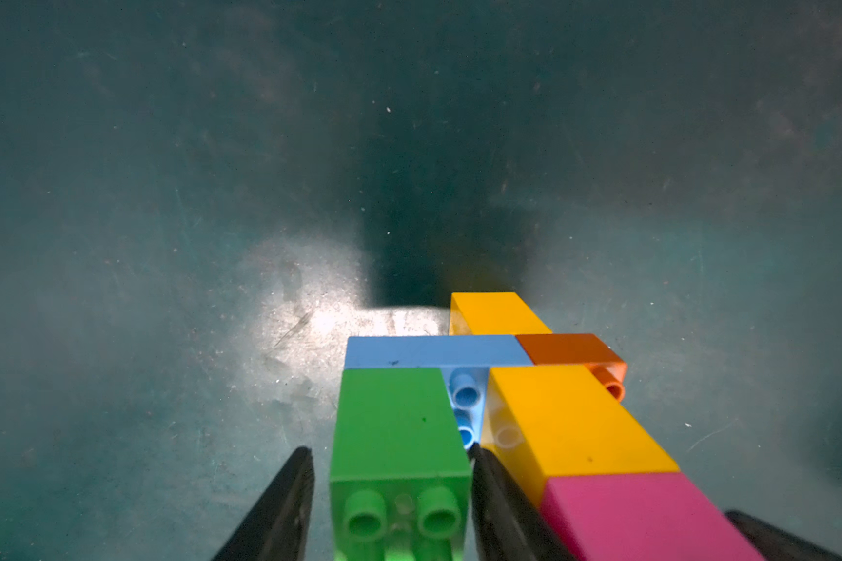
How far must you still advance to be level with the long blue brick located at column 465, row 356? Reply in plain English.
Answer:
2.5 cm along the approach axis.
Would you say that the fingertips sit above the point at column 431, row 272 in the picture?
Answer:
No.
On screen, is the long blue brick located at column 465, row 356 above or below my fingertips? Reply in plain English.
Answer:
The long blue brick located at column 465, row 356 appears above the fingertips in the image.
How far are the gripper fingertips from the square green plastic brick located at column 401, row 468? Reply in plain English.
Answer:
Close to 2.5 cm.
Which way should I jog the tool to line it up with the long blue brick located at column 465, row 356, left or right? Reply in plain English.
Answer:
Looks like right.
